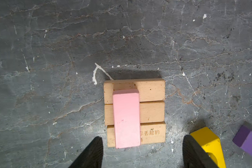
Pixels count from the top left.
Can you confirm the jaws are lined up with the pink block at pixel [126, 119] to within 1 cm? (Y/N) N.
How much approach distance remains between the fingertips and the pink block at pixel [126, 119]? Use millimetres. 47
